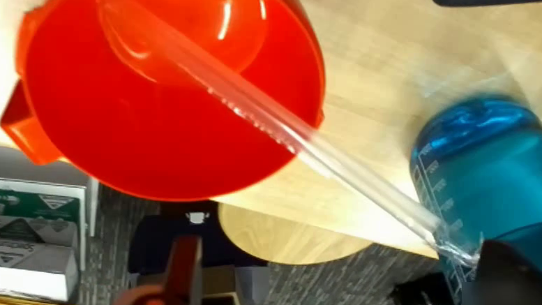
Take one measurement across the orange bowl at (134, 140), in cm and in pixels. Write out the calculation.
True span: about 13.6 cm
Opposite edges: (20, 77), (324, 77)
Span in the image = 324 - 20 = 304 px
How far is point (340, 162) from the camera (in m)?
0.244
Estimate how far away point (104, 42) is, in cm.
29.7
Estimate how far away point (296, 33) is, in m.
0.252
